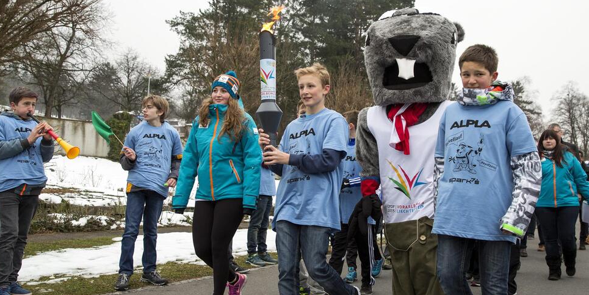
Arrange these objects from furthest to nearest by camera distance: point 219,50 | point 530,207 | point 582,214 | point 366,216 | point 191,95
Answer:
point 191,95, point 219,50, point 582,214, point 366,216, point 530,207

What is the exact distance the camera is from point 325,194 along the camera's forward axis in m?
4.13

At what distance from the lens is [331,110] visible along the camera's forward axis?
4472 mm

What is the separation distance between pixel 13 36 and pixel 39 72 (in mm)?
28006

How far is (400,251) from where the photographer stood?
3699 mm

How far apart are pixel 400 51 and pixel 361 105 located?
25961mm

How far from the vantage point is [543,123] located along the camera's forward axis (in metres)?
59.2

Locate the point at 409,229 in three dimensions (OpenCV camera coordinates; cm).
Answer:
(79, 57, 369)

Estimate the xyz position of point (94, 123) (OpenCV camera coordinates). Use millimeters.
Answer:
(-2406, -286, 6475)

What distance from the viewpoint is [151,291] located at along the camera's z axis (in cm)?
577

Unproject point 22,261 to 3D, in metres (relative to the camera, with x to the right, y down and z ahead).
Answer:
(-3.51, 1.48, 6.94)

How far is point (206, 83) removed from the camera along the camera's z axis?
25932 mm

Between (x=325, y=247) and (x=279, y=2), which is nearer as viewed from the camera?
(x=325, y=247)

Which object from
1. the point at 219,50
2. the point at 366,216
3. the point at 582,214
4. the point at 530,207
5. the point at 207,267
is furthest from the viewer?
the point at 219,50

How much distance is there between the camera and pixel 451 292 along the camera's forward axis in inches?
133

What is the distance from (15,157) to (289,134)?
2845 mm

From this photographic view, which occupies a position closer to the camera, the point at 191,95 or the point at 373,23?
the point at 373,23

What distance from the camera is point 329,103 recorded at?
29025 millimetres

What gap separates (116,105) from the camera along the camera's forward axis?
4931 cm

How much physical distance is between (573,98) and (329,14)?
3293 cm

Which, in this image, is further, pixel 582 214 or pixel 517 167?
pixel 582 214

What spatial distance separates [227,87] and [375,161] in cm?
164

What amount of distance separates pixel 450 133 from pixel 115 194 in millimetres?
12332
